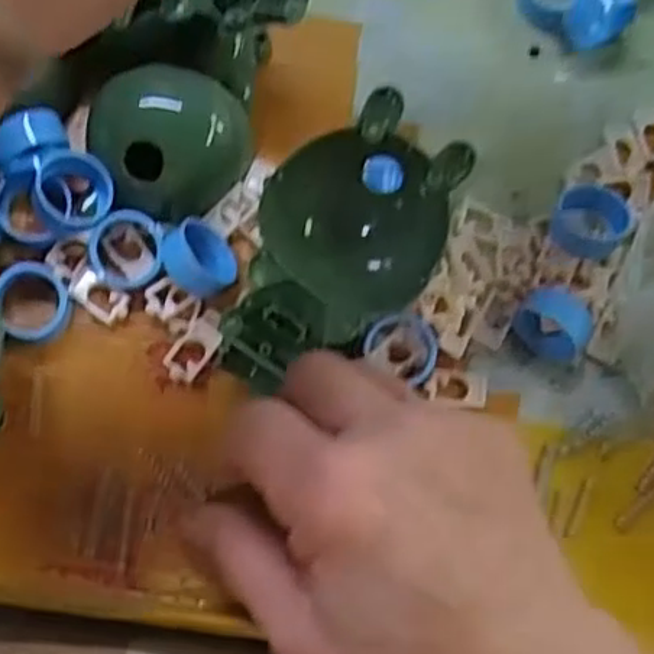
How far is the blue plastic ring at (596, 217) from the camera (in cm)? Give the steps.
Edge pixels: (549, 222), (634, 221)
Physical size ≈ 3.1 cm
Apparent size = √((634 - 549)² + (222 - 221)²) = 85 px
Focal length ≈ 870 px
Depth = focal length × physical size / apparent size = 870 × 3.1 / 85 = 31.7 cm
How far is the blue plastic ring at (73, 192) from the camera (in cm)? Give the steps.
Edge pixels: (69, 149), (69, 234)
Physical size ≈ 3.0 cm
Apparent size = 234 - 149 = 85 px
Depth = focal length × physical size / apparent size = 870 × 3.0 / 85 = 30.7 cm
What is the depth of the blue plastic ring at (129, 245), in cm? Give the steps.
Edge pixels: (125, 209), (125, 291)
Physical size ≈ 2.9 cm
Apparent size = 291 - 209 = 82 px
Depth = focal length × physical size / apparent size = 870 × 2.9 / 82 = 30.8 cm
